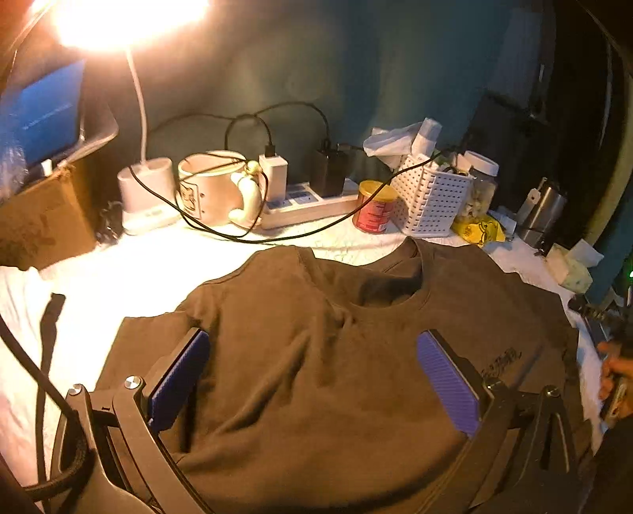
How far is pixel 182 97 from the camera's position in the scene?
9.54 inches

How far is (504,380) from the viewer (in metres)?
0.176

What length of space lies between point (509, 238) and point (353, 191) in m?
0.362

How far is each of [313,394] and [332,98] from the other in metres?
0.342

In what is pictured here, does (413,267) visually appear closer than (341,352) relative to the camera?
No

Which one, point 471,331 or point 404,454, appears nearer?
point 404,454

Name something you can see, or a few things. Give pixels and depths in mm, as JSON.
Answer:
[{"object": "power strip", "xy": [308, 201], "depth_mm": 338}, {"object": "white basket", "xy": [429, 198], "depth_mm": 305}, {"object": "dark brown T-shirt", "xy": [317, 356], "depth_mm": 191}, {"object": "white textured cloth", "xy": [131, 272], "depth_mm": 227}, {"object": "red can", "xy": [373, 206], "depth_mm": 315}, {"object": "mug", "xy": [209, 185], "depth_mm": 269}]

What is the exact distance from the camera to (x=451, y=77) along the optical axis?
9.12 inches

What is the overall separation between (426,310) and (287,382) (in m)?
0.167

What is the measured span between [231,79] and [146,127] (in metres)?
0.138

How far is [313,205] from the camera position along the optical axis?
0.335 m

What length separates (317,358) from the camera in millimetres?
190

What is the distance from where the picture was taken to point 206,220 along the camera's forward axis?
0.299 metres

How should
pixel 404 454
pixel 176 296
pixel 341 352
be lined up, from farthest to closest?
1. pixel 176 296
2. pixel 341 352
3. pixel 404 454

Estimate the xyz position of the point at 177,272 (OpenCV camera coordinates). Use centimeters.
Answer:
(-15.5, 1.2, 24.2)

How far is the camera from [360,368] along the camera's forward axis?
0.626 ft

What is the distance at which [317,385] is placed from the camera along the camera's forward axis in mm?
176

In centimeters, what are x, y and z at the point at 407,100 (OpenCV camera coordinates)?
(13.5, -23.6, 27.8)
